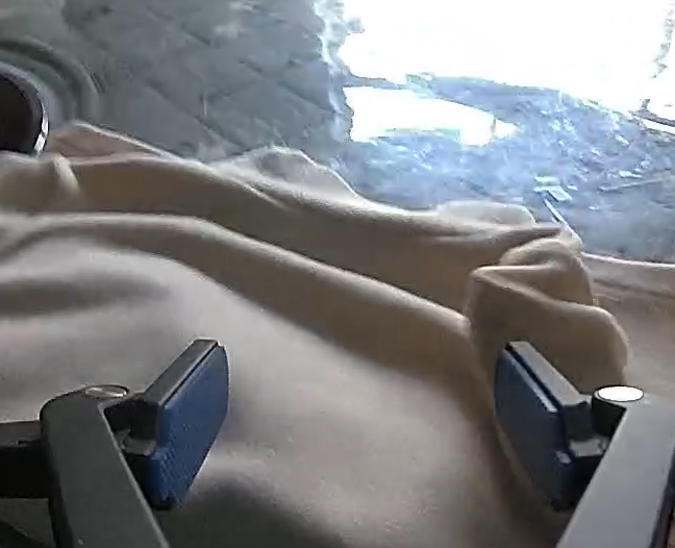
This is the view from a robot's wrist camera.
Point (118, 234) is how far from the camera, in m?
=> 0.219 m
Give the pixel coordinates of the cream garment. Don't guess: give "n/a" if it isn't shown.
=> (257, 283)
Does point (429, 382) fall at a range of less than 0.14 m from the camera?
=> no
